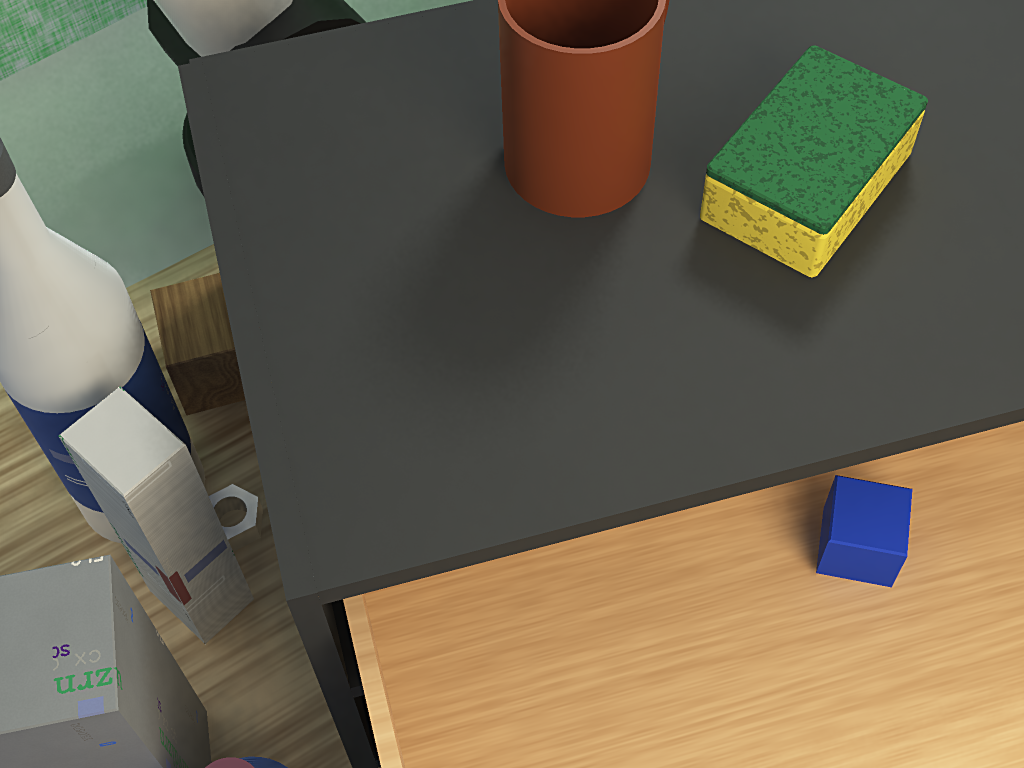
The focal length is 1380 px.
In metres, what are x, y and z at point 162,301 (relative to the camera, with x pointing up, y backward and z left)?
(0.051, -0.846, 0.215)

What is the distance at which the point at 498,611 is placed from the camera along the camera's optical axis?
658 millimetres

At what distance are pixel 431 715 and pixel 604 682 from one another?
81 millimetres

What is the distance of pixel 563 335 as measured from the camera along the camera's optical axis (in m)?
0.61

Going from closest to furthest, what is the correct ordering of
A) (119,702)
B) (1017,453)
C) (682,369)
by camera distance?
(119,702)
(682,369)
(1017,453)

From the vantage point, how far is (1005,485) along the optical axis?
688 mm

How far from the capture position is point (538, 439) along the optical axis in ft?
1.92

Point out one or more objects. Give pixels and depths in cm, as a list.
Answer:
- sponge [811,159]: 61.7 cm
- block [864,531]: 63.6 cm

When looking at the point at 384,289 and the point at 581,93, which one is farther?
the point at 384,289

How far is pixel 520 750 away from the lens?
62.1 cm

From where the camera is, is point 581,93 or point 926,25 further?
point 926,25

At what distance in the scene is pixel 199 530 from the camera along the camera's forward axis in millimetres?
704

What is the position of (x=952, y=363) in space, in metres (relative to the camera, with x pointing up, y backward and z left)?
(0.009, -0.602, -0.192)

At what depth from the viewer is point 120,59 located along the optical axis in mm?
1041

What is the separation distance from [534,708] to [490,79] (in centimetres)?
31.2

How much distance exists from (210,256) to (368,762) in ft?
1.23

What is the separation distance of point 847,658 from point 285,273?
316 mm

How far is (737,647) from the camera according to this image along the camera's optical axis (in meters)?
0.65
